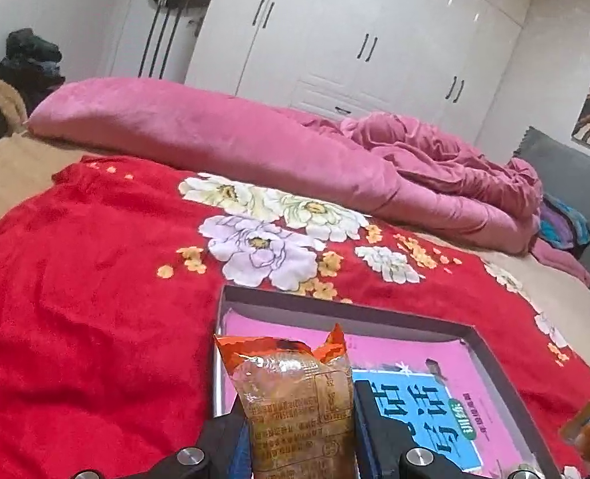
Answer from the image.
Operator: I'd like to know which is nearer the camera: point (211, 140) or point (440, 219).
Robot: Point (211, 140) is closest.
Operator: Does the gap between the lens and point (214, 9) exceed 500 centimetres? Yes or no?
Robot: no
Operator: Of point (480, 98) and point (42, 137), which one is farther from the camera?
Robot: That would be point (480, 98).
Operator: What's the 3D distance point (214, 9) to point (480, 98)?
Robot: Close to 220.3 centimetres.
